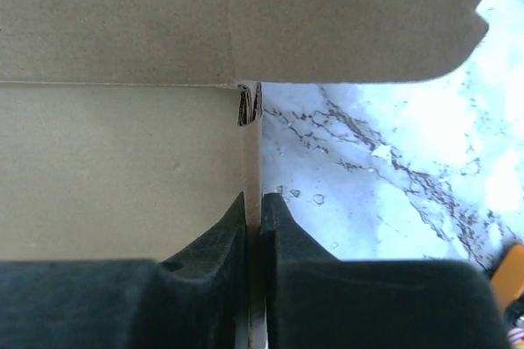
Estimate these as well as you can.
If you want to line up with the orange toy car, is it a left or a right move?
right
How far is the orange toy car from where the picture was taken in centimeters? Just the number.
16.3
